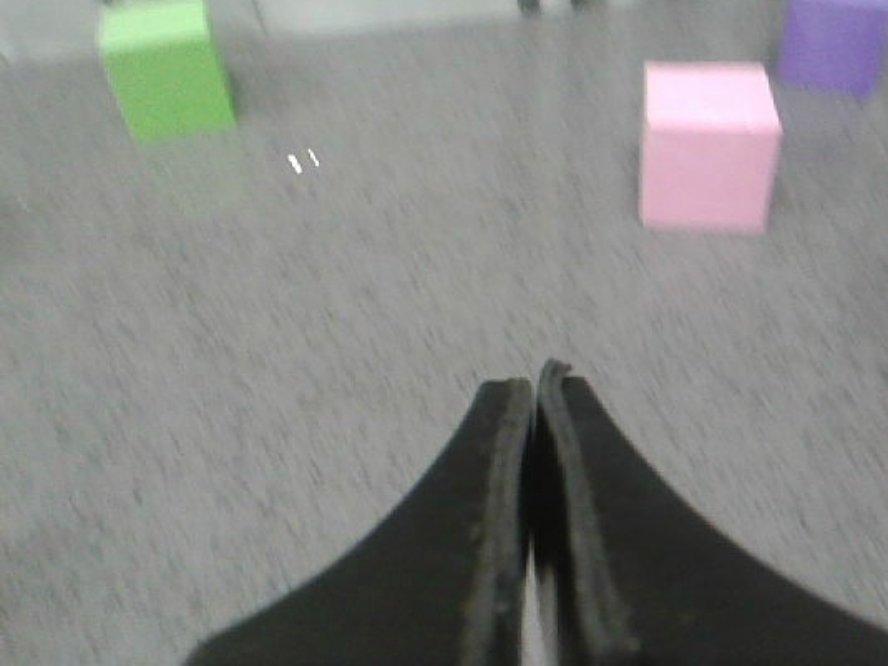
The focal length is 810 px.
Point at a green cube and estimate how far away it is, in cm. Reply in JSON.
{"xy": [163, 67], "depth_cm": 48.5}
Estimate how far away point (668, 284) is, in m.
0.388
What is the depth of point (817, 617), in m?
0.062
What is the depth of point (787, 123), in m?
0.501
